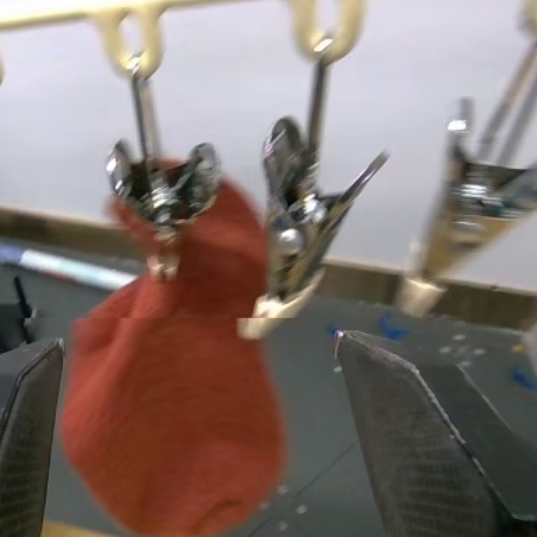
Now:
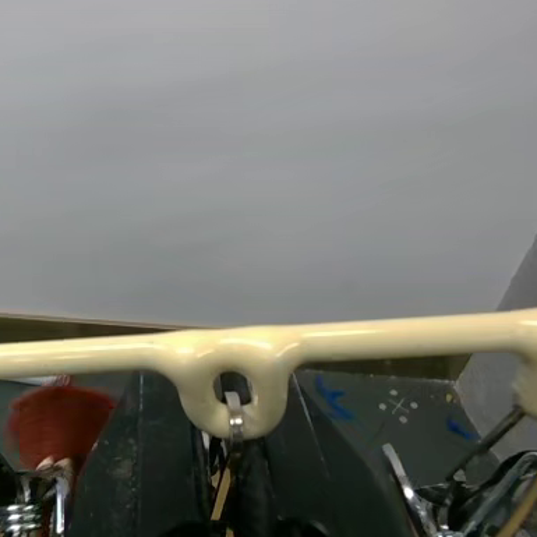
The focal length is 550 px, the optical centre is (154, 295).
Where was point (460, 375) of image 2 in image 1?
out of view
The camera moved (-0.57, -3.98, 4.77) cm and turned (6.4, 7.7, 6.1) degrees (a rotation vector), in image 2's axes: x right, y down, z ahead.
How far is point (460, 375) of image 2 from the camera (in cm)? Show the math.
Same point in image 1: out of view, so can't triangulate
Depth by eye ≈ 97.6 cm
